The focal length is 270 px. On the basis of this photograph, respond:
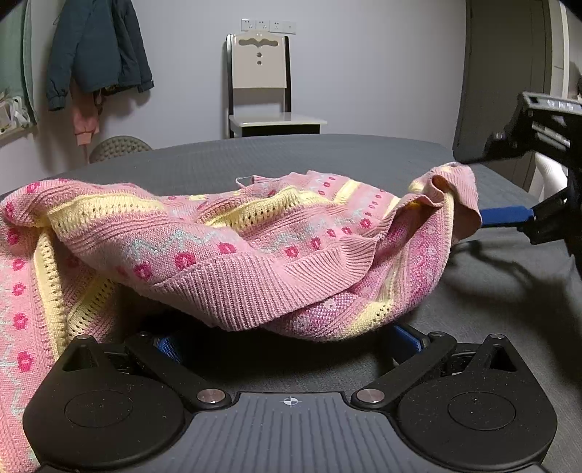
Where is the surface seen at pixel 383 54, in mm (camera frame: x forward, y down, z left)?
(1493, -1403, -630)

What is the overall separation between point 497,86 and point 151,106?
256.4cm

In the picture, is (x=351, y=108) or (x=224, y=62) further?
(x=351, y=108)

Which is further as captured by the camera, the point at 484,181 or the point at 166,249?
the point at 484,181

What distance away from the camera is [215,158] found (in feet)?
1.28

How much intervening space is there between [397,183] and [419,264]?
27.1cm

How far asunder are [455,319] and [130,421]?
0.593 feet

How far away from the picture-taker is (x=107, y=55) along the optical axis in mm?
707

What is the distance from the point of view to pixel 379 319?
0.12 metres

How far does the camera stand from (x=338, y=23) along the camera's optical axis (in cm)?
127.8

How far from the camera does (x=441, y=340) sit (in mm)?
90

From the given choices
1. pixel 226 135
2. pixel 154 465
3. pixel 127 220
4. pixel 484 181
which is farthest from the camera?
pixel 226 135

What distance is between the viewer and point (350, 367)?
0.13 metres

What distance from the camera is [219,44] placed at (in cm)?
113.8

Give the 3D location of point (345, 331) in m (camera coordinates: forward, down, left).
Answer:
(0.110, 0.032, -0.021)

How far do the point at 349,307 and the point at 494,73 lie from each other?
2.65 m

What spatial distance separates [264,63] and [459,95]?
188.9 centimetres

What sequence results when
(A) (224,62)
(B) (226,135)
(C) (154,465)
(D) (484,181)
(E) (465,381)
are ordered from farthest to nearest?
(B) (226,135) > (A) (224,62) > (D) (484,181) > (E) (465,381) > (C) (154,465)

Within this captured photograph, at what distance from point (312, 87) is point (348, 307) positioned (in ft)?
5.66

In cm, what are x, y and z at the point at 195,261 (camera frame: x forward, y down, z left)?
(8.8, 0.3, 3.3)

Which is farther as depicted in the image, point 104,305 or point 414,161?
point 414,161

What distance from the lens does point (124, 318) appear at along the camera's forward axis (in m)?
0.11

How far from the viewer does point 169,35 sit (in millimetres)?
981
